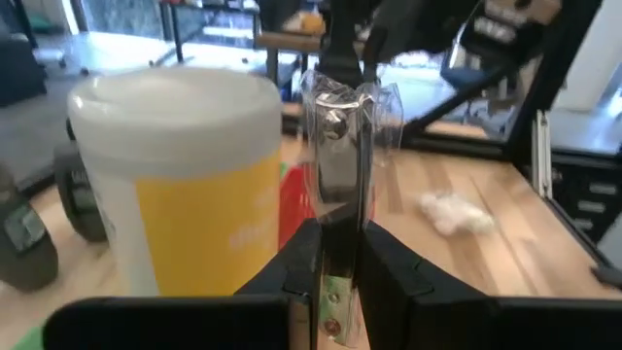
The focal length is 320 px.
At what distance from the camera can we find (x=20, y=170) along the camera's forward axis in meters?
2.078

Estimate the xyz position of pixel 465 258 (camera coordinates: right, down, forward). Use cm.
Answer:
(18.5, 9.8, 38.2)

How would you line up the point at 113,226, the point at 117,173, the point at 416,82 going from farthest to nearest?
the point at 416,82
the point at 113,226
the point at 117,173

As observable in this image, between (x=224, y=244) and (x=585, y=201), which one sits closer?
(x=224, y=244)

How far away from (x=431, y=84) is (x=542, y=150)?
12.142 ft

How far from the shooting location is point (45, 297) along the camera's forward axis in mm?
296

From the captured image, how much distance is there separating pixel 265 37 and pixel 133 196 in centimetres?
186.0

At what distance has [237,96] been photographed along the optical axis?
0.541ft

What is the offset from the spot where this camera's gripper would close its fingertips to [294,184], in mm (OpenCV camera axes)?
(-34, -11, 310)

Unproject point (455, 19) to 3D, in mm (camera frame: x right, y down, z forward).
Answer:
(68, -75, 149)

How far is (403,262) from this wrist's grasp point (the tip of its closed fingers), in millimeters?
39

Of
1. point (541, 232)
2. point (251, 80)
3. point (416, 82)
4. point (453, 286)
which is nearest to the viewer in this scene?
point (453, 286)

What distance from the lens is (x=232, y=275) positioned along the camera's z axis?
18.9 cm

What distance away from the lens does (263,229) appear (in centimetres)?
19.3

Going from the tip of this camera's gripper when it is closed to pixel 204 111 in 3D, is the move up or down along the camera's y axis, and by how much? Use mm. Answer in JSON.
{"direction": "up", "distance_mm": 50}

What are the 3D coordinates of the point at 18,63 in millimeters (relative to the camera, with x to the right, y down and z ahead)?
(-2858, -1111, 3031)

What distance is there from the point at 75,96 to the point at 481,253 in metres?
0.425

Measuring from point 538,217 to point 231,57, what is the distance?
468.1 centimetres

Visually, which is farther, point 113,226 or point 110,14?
point 110,14

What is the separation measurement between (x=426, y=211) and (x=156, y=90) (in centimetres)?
38.1

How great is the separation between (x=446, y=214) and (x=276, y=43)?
1.669 m

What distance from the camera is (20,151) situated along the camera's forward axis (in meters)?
2.299

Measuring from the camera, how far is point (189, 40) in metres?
4.522

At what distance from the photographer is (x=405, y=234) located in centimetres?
41.2

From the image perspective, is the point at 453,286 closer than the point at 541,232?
Yes

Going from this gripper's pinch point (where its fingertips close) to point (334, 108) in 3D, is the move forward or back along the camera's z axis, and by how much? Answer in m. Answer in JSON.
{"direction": "back", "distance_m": 0.023}

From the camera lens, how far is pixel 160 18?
4.468 meters
